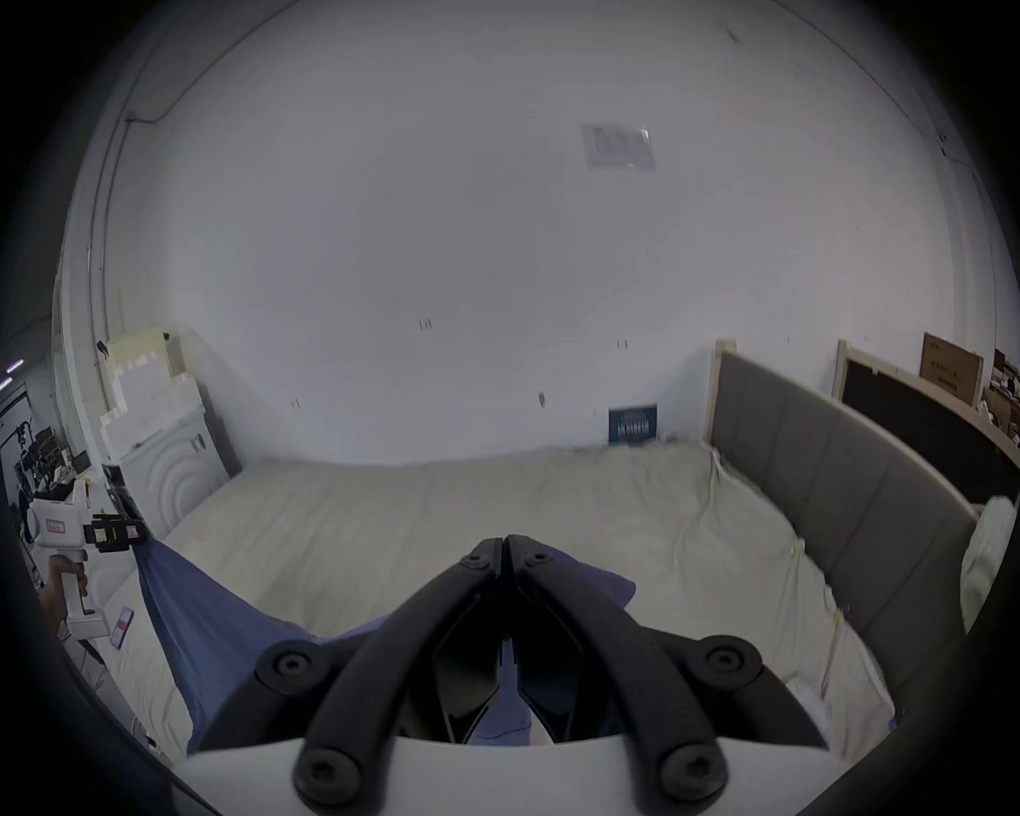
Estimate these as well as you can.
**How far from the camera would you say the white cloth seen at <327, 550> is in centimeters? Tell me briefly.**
Around 64 centimetres.

